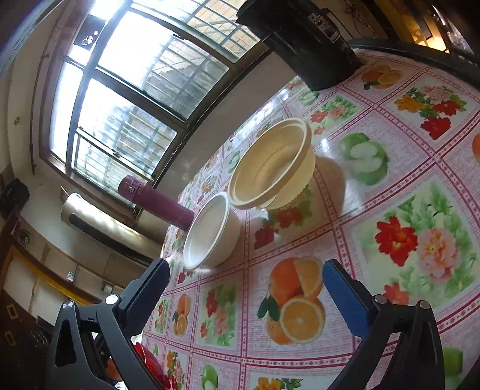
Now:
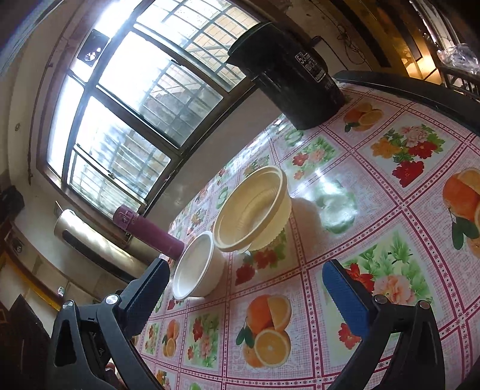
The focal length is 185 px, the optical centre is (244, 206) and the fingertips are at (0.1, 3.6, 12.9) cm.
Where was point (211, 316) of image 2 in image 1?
[227, 287]
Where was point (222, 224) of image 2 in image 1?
[238, 182]
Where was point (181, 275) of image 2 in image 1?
[192, 243]
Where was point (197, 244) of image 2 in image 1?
[210, 208]
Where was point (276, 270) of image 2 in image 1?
[302, 228]
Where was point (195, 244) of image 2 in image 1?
[207, 208]
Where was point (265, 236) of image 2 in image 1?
[287, 193]
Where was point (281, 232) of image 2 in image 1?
[306, 187]
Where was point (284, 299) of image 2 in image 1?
[314, 261]
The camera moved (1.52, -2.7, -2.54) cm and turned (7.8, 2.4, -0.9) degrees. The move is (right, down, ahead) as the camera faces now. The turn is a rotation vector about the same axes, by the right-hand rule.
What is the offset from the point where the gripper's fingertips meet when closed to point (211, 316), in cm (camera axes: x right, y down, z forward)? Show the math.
Match in image 1: (227, 287)
Lens distortion: too large to triangulate
Estimated depth ≈ 24.3 cm
Right of the camera ≈ -5.0 cm
Down from the camera ≈ 16.8 cm
Offset = (right, down, depth) - fingertips = (-5.0, 16.8, 24.3) - (0.1, 3.6, 12.9) = (-5.1, 13.2, 11.4) cm
Is that point where the fingertips would close? no
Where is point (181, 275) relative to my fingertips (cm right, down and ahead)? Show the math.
Match in image 1: (192, 243)
Lens distortion: small
With the camera's turn undone = (192, 243) rotated by (-7.8, -2.4, 0.9) degrees = (181, 270)
Shift in y = 270 - 275 = -5 px, too small to triangulate
Estimated depth ≈ 32.2 cm
Right of the camera ≈ -12.1 cm
Down from the camera ≈ 13.2 cm
Offset = (right, down, depth) - fingertips = (-12.1, 13.2, 32.2) - (0.1, 3.6, 12.9) = (-12.2, 9.6, 19.3) cm
Is that point where the fingertips would close? no
